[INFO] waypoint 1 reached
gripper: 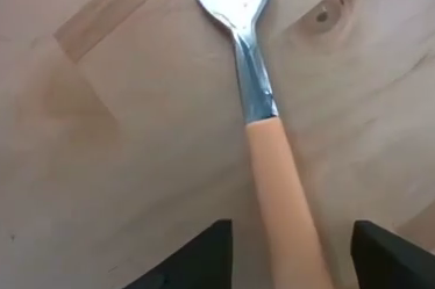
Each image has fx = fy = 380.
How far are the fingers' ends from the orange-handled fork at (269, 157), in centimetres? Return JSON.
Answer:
{"answer_cm": 2.4}
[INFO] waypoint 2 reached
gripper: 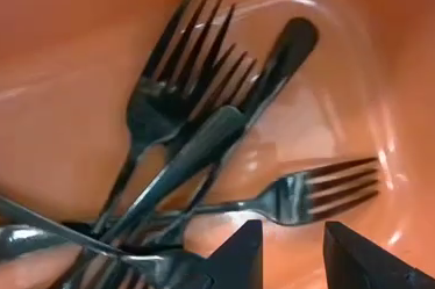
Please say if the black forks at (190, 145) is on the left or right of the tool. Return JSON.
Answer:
{"answer": "left"}
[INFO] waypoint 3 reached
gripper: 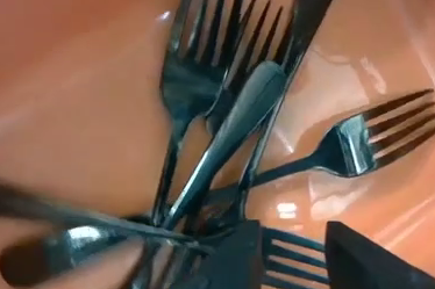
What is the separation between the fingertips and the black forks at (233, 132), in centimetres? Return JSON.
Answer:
{"answer_cm": 6.4}
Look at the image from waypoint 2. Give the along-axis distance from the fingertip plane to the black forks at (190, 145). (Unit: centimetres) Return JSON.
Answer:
{"answer_cm": 6.5}
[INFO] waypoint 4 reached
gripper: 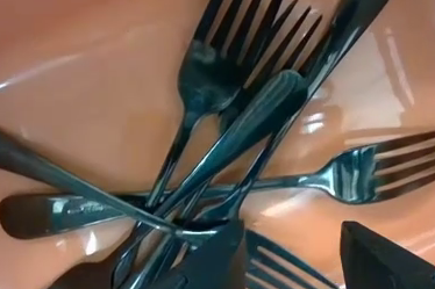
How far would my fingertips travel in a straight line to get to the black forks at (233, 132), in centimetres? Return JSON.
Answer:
{"answer_cm": 6.2}
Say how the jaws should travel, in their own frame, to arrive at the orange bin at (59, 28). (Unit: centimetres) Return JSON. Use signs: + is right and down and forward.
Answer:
{"right_cm": -8.5, "down_cm": -5.8, "forward_cm": 5.3}
